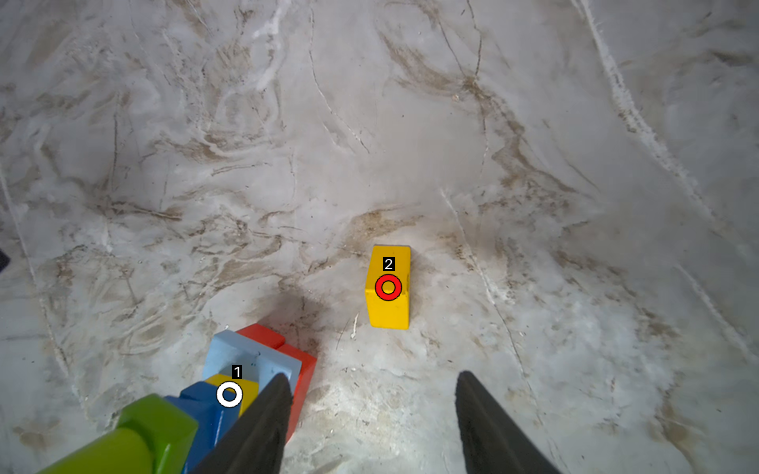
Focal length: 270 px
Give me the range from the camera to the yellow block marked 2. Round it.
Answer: 18 centimetres.
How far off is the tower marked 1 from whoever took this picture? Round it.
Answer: 15 centimetres.
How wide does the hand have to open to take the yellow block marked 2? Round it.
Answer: 3 centimetres.
